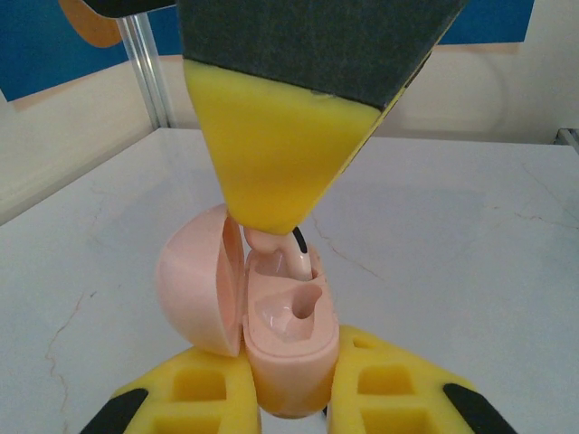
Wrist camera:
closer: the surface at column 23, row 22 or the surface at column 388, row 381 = The surface at column 388, row 381
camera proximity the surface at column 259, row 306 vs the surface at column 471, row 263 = The surface at column 259, row 306
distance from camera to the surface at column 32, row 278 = 14.6 inches
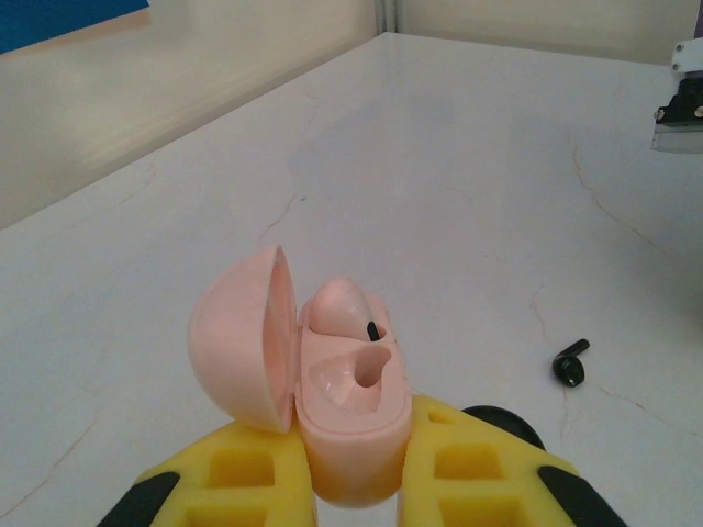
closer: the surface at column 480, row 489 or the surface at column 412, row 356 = The surface at column 480, row 489
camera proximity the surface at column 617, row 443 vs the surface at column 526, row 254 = The surface at column 617, row 443
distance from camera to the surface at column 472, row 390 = 9.1 inches
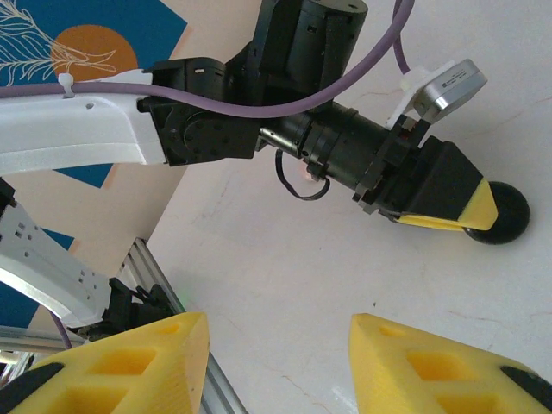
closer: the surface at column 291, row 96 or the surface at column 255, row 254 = The surface at column 291, row 96
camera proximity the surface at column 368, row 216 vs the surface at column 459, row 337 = The surface at column 459, row 337
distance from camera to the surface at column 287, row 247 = 17.3 inches
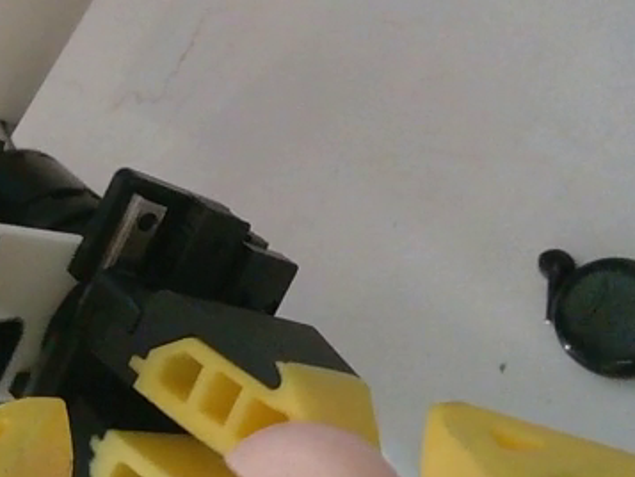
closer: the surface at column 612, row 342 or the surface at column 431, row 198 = The surface at column 612, row 342
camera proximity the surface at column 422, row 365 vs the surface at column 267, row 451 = The surface at column 267, row 451
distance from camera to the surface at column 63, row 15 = 29.2 inches
